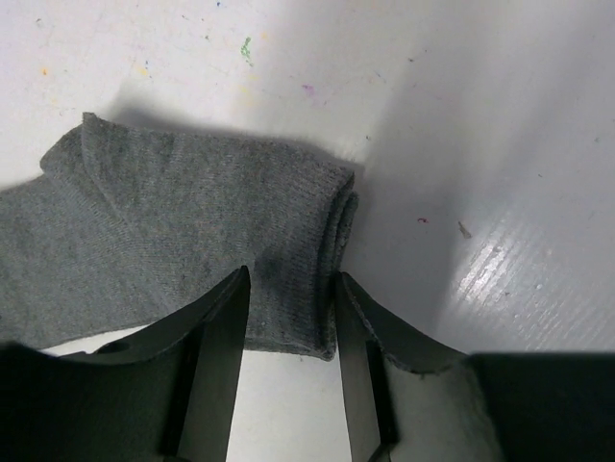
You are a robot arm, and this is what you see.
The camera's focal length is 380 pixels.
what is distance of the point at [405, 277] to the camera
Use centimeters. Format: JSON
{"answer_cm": 14.3}
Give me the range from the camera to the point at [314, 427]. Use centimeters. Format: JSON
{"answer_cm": 17.1}
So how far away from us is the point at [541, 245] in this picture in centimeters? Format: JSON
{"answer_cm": 12.6}
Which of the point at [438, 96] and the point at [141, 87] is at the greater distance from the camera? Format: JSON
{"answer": "point at [141, 87]"}
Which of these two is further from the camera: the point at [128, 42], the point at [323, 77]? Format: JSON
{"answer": "point at [128, 42]"}
